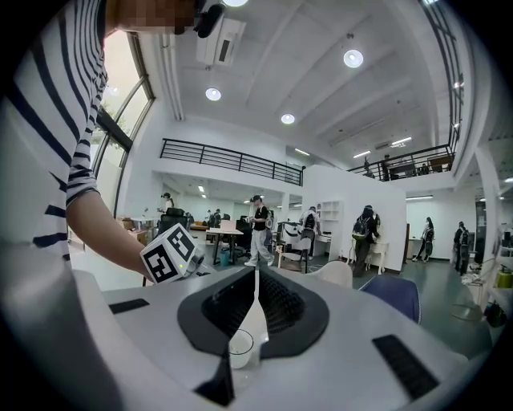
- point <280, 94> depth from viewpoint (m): 3.33
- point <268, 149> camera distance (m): 4.70
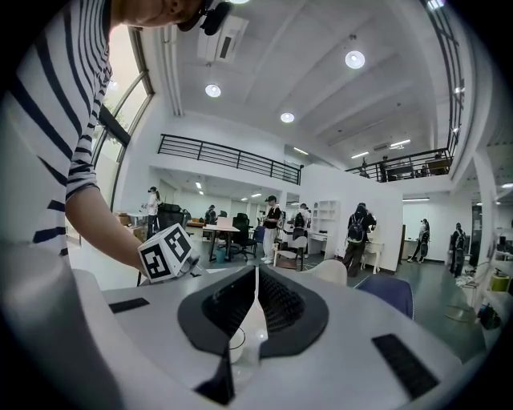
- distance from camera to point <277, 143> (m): 4.85
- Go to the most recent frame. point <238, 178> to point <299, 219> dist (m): 2.58
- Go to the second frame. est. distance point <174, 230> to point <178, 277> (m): 0.09
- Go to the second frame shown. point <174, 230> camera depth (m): 0.19
